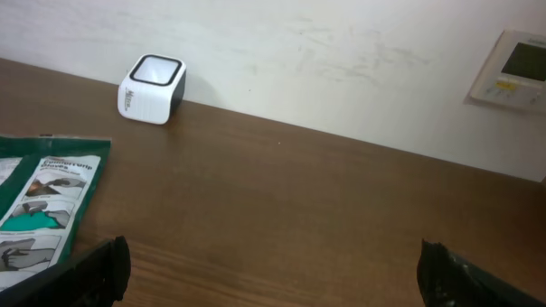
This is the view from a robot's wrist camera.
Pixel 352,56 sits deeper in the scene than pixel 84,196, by 24.5 centimetres.
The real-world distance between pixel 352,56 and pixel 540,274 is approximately 42.8 centimetres.
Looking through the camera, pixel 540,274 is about 38.5 centimetres away.
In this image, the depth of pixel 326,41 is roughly 55.0 centimetres.
